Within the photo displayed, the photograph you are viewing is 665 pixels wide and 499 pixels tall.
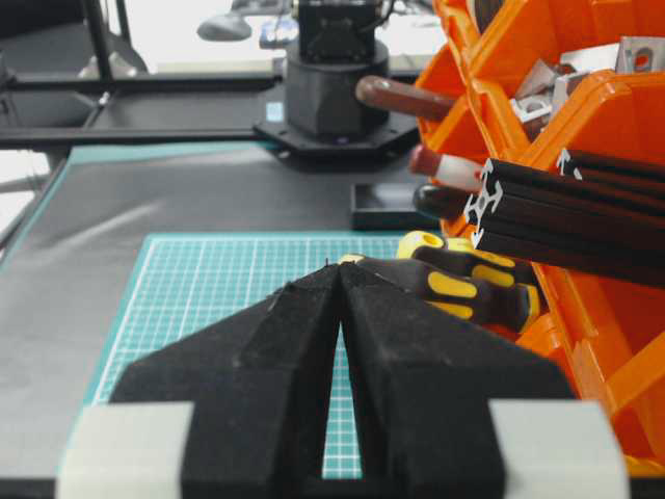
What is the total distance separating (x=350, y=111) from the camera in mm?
692

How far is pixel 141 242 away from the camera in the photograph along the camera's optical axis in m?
0.635

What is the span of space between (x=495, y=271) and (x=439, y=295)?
4.2cm

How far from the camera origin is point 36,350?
53.1 centimetres

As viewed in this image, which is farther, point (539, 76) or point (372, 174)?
point (372, 174)

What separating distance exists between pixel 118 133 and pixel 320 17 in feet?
0.936

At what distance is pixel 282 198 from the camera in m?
0.693

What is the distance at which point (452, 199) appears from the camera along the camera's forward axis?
14.51 inches

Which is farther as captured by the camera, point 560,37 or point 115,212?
point 115,212

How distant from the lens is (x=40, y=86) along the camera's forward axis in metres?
0.904

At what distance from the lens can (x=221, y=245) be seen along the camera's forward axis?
627 millimetres

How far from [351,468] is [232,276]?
22.0 cm

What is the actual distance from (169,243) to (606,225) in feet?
1.649

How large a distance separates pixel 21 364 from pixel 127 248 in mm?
150

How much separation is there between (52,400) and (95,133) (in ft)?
1.245

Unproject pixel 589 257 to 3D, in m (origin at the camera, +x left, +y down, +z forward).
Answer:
(-0.072, -0.001, 0.185)

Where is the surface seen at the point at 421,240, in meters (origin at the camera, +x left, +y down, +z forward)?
(-0.045, -0.009, 0.325)

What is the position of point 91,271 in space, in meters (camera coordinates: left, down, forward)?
(0.212, 0.011, 0.604)

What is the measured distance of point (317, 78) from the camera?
664 millimetres

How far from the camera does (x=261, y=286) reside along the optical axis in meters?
0.580

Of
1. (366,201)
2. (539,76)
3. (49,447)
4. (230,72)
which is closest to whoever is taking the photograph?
(539,76)

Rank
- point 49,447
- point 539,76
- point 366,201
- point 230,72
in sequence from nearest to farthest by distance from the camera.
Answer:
point 539,76, point 49,447, point 366,201, point 230,72

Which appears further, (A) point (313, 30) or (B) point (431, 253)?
(A) point (313, 30)
